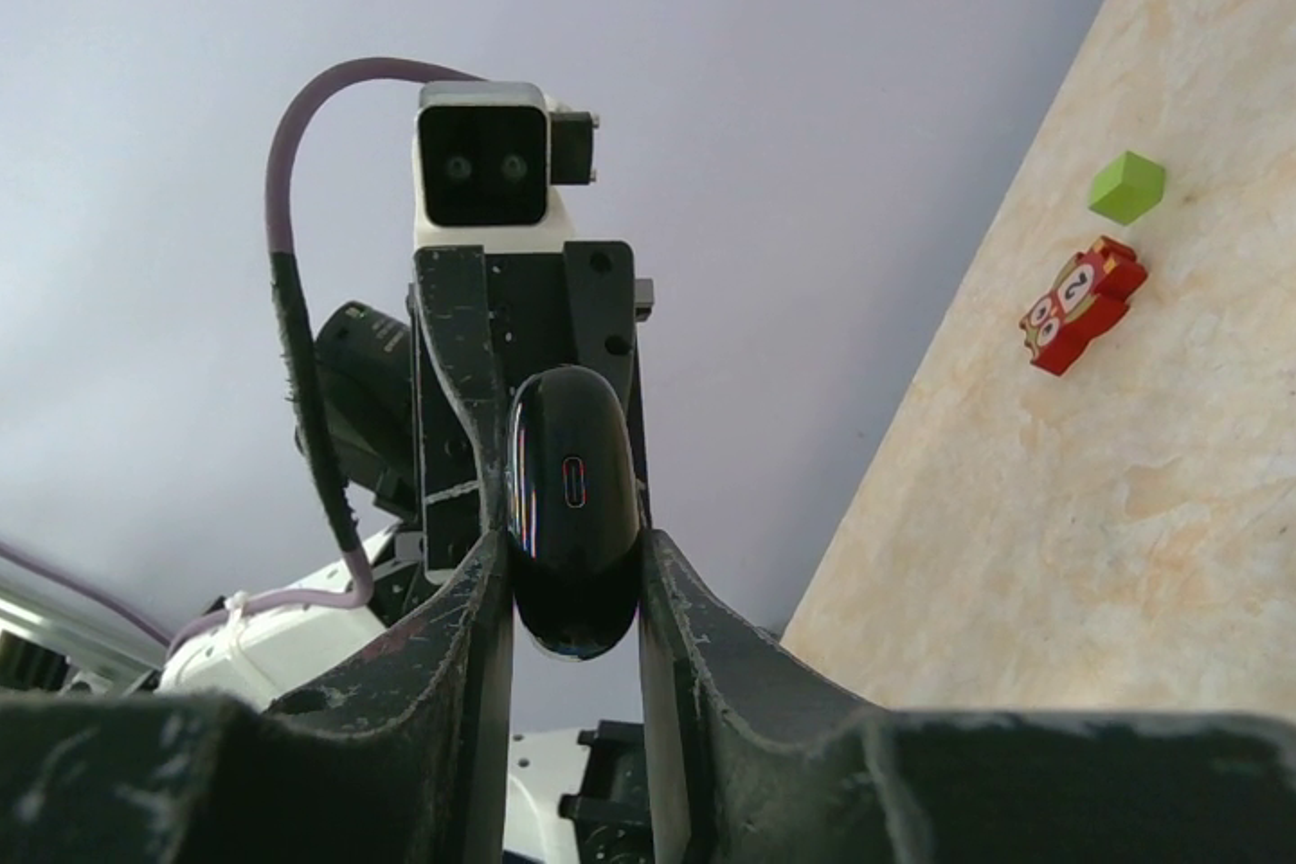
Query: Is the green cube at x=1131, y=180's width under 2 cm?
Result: No
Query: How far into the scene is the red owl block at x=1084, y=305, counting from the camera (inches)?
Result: Approximately 16.5 in
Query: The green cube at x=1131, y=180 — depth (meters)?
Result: Approximately 0.424 m
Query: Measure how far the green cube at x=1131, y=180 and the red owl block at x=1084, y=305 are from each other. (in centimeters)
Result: Approximately 7.6 cm
